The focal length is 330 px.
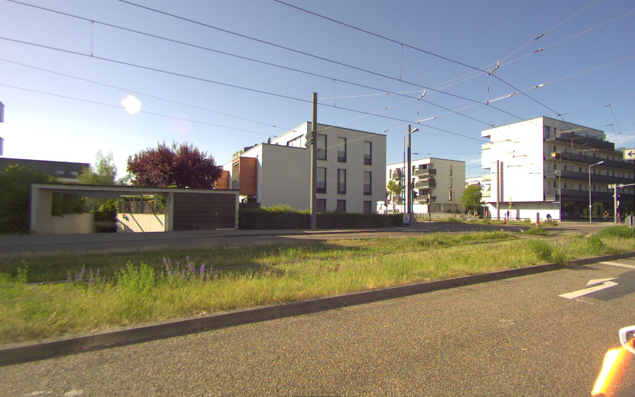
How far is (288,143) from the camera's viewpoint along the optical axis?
108ft

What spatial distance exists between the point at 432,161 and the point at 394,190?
1354 centimetres

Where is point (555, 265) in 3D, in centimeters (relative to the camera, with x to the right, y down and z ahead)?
(585, 153, 808)

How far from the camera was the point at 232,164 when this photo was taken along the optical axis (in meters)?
29.6

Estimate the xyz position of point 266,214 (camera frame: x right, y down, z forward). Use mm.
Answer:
(-3792, 913, 22902)

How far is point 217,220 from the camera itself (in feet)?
70.2

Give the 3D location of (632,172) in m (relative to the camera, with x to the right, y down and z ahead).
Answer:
(66.54, -5.73, 69.40)

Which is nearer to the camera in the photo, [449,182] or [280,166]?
[280,166]

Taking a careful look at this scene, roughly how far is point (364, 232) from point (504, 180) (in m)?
49.3

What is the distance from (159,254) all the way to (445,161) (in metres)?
77.4

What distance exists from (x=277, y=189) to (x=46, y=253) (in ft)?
61.5

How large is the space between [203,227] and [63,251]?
36.8 ft

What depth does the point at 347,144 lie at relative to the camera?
31.5 meters

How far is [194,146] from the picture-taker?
2924cm

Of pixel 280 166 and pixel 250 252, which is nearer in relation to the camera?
pixel 250 252

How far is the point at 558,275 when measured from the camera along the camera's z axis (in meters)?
6.87

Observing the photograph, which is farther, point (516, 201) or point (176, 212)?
point (516, 201)

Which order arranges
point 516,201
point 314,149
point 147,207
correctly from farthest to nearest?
point 516,201, point 147,207, point 314,149

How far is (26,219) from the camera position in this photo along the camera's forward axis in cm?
1738

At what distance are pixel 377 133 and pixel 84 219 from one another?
29678mm

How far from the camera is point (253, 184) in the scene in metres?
27.7

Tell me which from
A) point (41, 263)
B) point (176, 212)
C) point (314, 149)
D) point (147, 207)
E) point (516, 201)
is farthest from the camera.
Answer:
point (516, 201)

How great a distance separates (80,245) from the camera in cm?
1183
